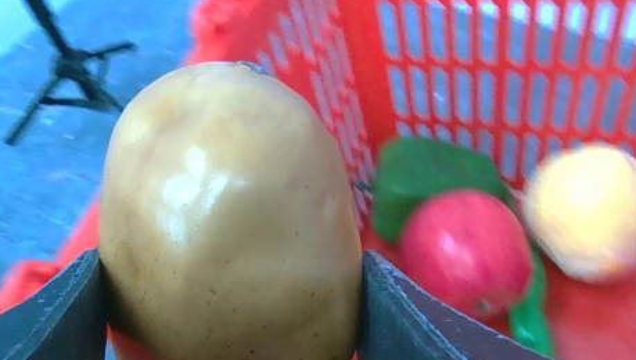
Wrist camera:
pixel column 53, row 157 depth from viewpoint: 59.9 cm
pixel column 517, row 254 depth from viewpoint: 35.9 cm
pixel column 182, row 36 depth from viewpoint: 70.1 cm
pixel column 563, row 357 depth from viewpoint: 37.6 cm
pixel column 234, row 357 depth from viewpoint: 12.0 cm
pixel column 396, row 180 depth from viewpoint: 40.4 cm
